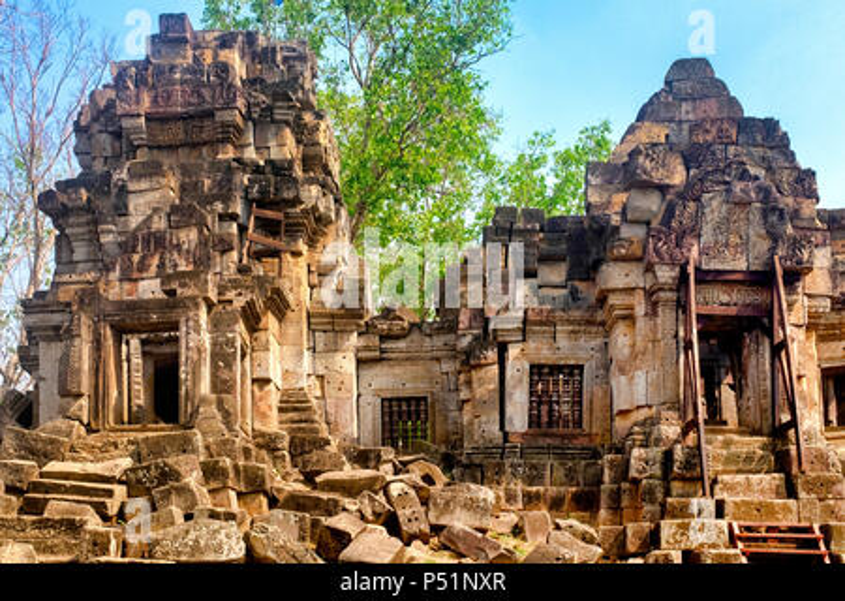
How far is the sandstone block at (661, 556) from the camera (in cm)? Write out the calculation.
Edges: (645, 556), (682, 556)
Real size ≈ 34.1 cm
Size in the image = 682 − 645 = 37 px
Focal length ≈ 1410 px
Distance = focal length × real size ÷ size in the image = 1410 × 34.1 ÷ 37 = 1299.5 cm
